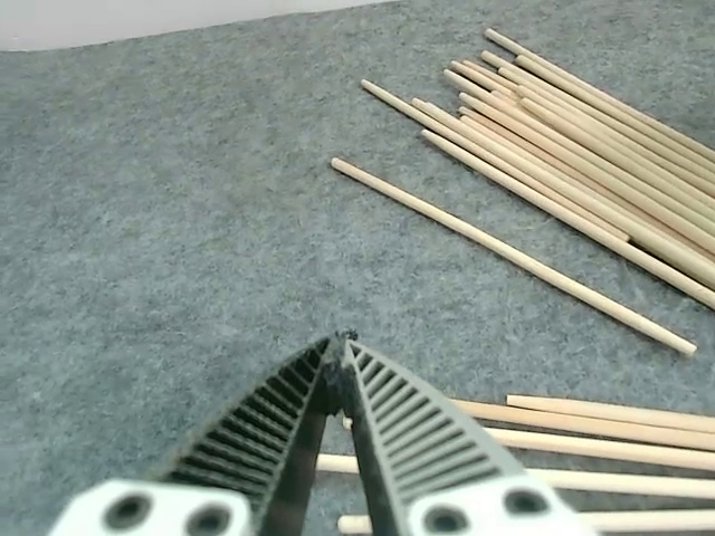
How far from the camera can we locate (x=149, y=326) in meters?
0.243

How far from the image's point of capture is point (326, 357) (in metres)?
0.125

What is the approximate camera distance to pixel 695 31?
316 millimetres

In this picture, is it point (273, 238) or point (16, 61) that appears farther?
point (16, 61)

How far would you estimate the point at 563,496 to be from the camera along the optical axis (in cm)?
16.9

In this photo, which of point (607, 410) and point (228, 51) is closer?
point (607, 410)

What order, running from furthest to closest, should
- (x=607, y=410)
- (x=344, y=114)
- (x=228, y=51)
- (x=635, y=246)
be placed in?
1. (x=228, y=51)
2. (x=344, y=114)
3. (x=635, y=246)
4. (x=607, y=410)

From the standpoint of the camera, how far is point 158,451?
0.203m

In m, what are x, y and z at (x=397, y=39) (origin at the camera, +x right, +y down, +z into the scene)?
(0.029, -0.166, 0.367)

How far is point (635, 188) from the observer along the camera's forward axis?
0.239 metres

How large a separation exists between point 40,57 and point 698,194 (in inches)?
20.17

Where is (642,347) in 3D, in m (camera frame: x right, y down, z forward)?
(0.110, 0.031, 0.196)

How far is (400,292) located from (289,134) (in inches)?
5.64

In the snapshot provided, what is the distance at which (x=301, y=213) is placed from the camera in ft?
0.895

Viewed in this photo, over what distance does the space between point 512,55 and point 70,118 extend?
0.318m

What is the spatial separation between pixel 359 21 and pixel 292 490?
0.380 m

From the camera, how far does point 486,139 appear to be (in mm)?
276

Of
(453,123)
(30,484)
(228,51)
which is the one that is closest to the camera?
(30,484)

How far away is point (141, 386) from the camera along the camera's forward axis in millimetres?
223

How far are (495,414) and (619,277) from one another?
85 millimetres

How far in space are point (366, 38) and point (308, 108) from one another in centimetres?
8.8

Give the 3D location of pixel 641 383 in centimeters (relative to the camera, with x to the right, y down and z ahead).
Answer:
(10.5, 4.3, 18.8)

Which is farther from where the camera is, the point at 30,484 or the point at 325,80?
the point at 325,80
